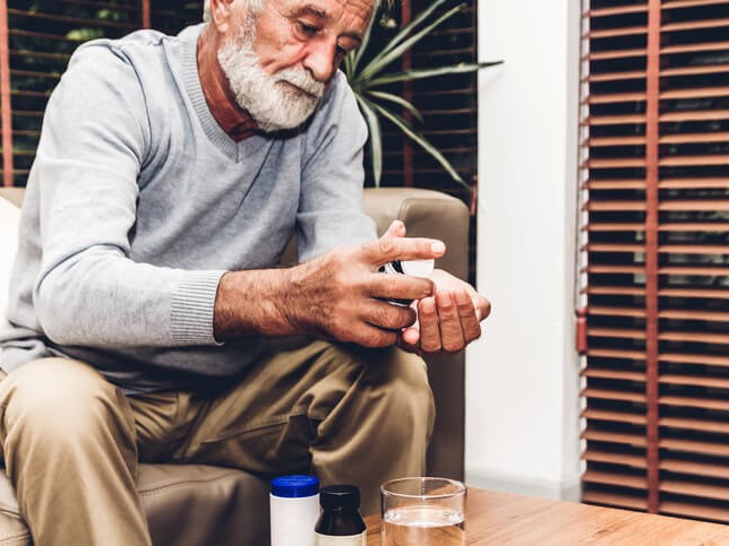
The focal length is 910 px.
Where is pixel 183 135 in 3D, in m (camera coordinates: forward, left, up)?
(1.56, 0.31, 0.24)

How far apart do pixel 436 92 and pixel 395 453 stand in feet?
5.22

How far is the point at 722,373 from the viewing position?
239 cm

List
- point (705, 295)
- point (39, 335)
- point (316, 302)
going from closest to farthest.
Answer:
1. point (316, 302)
2. point (39, 335)
3. point (705, 295)

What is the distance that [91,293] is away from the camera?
1244 mm

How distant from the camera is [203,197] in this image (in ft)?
5.14

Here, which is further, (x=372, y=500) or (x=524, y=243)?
(x=524, y=243)

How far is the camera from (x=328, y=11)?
1.51 metres

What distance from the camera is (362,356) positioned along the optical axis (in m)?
1.45

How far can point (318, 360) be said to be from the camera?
1514 mm

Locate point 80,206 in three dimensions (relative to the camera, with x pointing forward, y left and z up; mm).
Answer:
(1311, 409, 96)

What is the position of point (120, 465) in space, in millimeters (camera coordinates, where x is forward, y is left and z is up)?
(1195, 321, -253)

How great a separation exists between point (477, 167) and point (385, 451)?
56.9 inches

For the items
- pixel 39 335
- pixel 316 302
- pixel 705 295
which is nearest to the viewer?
pixel 316 302

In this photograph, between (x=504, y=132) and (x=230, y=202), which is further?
(x=504, y=132)

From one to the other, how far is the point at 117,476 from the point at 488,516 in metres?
0.49

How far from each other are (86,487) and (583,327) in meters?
1.58

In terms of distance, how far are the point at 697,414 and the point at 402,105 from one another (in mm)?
1181

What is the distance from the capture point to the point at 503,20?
2.45 metres

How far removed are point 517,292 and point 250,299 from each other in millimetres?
1337

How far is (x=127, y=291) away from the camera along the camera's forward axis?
4.06 feet

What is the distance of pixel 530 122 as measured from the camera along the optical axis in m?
2.41

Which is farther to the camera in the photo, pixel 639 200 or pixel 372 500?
pixel 639 200
